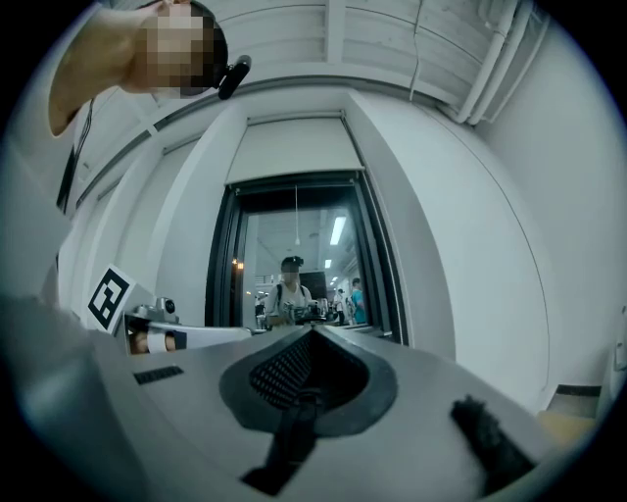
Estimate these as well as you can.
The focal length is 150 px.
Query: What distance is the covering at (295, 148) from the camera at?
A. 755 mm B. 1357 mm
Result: A
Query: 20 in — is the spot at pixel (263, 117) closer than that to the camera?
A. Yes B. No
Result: B
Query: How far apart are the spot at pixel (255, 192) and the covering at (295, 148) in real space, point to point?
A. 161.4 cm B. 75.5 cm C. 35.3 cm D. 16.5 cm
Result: C
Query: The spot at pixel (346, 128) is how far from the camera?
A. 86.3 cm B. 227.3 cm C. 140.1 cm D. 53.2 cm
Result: A
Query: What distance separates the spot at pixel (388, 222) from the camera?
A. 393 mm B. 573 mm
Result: B
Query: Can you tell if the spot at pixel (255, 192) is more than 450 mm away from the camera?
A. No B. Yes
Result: B
